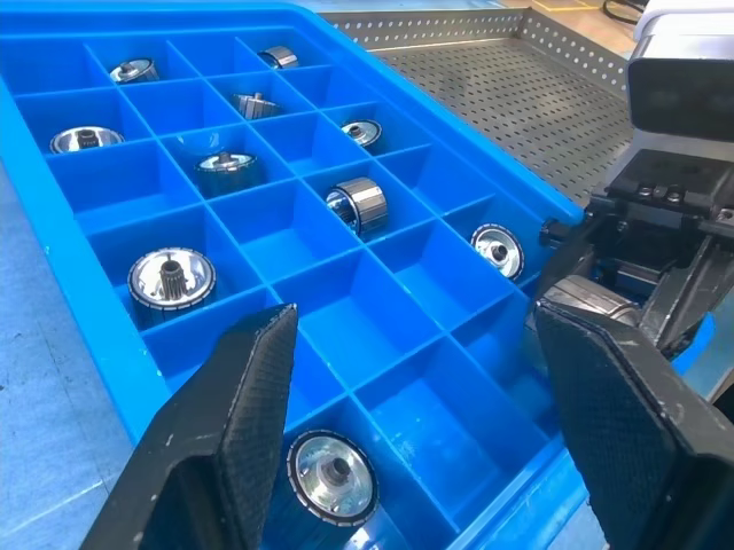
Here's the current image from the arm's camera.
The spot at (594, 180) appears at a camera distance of 39.1 cm.
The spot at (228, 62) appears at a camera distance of 33.3 cm.
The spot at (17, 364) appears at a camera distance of 17.1 cm.
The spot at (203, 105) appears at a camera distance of 28.9 cm.
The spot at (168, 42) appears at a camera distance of 30.0 cm.
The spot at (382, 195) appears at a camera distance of 25.1 cm.
